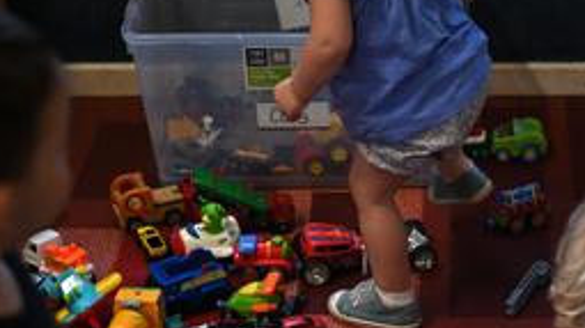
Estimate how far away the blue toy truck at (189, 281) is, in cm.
227.3
